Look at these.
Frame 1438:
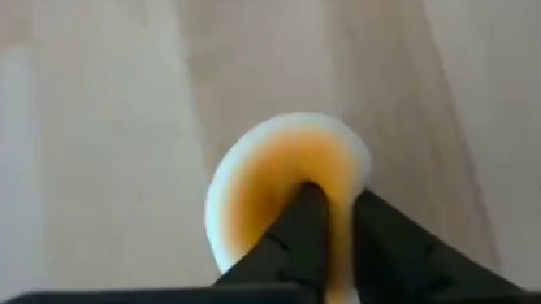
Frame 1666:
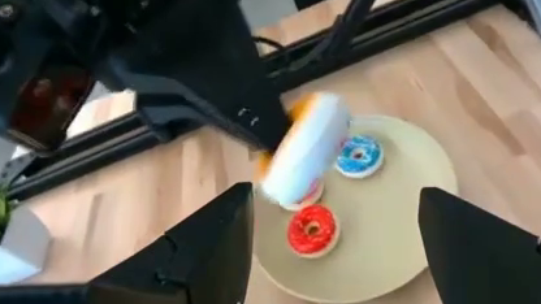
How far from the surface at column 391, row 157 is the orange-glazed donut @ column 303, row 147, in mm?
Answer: approximately 271 mm
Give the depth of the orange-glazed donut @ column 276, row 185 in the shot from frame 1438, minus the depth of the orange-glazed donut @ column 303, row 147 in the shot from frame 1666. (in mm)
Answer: -61 mm
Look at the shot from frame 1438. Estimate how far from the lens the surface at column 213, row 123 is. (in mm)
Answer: approximately 133 mm
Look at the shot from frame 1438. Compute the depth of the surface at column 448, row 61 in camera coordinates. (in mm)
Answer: approximately 132 mm
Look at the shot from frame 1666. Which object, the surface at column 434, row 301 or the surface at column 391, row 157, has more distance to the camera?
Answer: the surface at column 391, row 157
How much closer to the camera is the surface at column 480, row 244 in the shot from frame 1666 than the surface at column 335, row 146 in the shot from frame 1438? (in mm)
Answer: 34 mm
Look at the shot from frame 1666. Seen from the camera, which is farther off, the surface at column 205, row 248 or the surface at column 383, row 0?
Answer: the surface at column 383, row 0
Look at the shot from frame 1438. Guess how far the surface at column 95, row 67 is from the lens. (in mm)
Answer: approximately 136 mm
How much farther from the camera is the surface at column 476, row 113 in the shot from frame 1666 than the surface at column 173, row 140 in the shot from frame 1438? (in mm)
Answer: 285 mm
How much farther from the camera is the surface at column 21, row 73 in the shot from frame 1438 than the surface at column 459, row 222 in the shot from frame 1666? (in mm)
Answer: 55 mm
